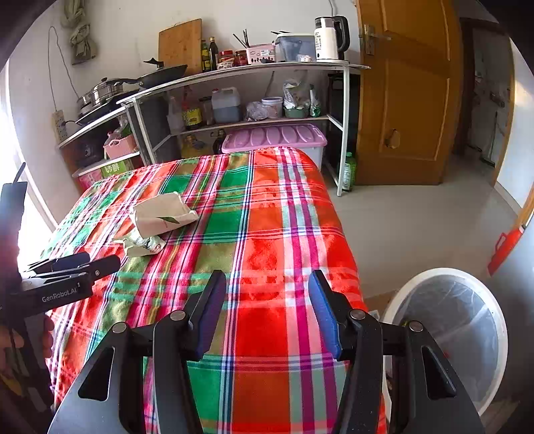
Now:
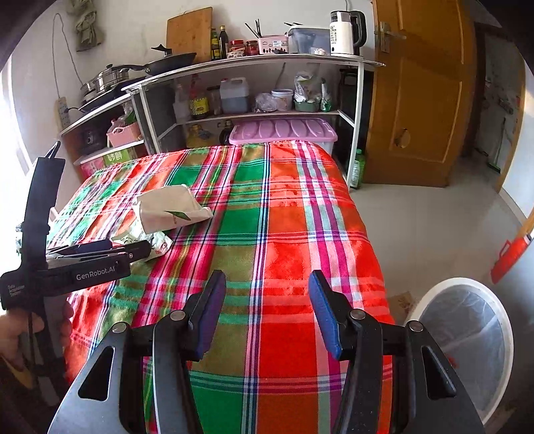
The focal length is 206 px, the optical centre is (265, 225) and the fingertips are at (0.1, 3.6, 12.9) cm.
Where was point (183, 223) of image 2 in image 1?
[173, 226]
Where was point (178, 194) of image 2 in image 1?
[170, 201]
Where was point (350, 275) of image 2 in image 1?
[321, 265]
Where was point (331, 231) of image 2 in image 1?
[305, 227]
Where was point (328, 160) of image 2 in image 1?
[308, 163]
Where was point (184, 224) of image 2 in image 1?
[175, 227]
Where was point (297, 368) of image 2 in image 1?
[270, 347]
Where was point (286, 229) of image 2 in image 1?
[264, 227]
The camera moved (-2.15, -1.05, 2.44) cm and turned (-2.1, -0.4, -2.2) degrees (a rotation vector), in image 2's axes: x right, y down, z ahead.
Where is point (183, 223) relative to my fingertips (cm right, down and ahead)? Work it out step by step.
Same point in image 1: (173, 226)
Lens distortion: small
Without the rotation = (173, 226) rotated by (2.1, 0.4, 2.2) degrees = (175, 215)
Disparity in x = 175 - 183 = -8 px, too small to triangulate
Depth by eye: about 20.9 cm
Right of the camera: about -8.8 cm
Down from the camera: about -0.2 cm
Offset = (right, down, depth) - fingertips = (-8.8, -0.2, 20.9) - (0.1, 3.6, 12.9) = (-8.9, -3.8, 8.0) cm
If I closed now, would that point be between the fingertips? no
